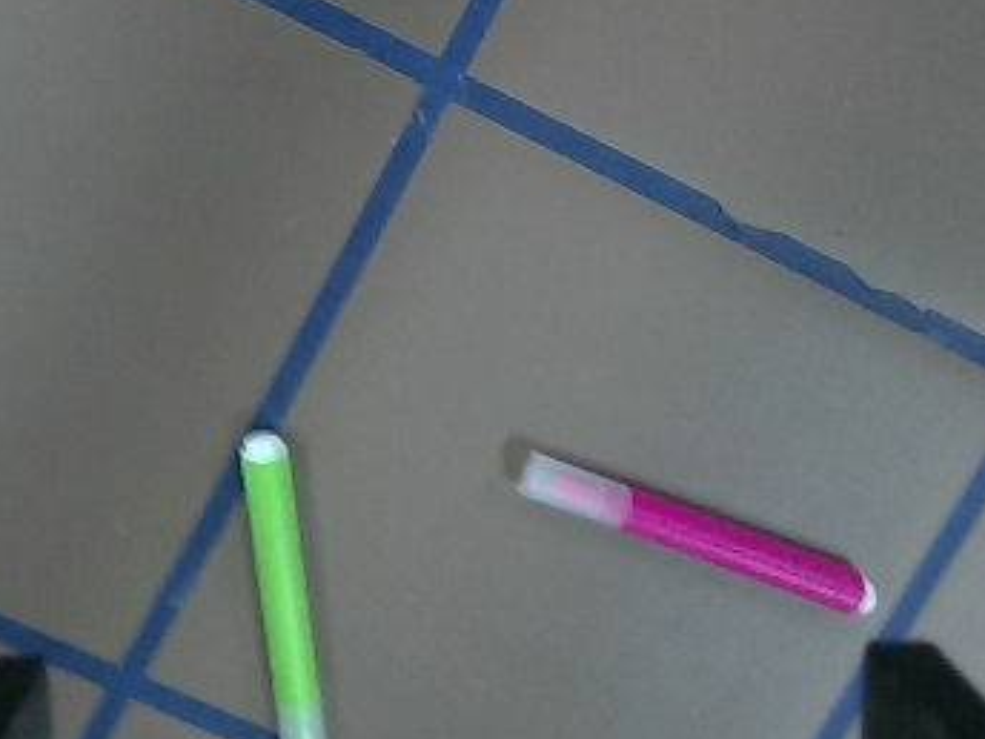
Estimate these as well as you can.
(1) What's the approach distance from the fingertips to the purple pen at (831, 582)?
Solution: 11 inches
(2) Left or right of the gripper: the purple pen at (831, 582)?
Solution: right
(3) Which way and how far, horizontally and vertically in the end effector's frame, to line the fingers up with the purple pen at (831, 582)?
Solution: right 6 inches, down 4 inches
